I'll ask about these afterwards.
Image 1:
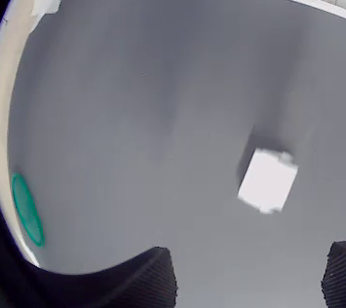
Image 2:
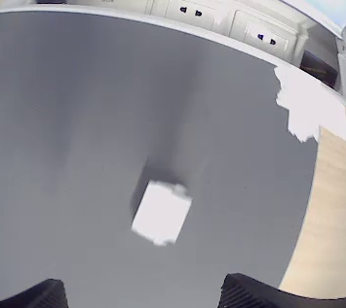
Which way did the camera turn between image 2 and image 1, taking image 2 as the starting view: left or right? left
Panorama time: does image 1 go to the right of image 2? no
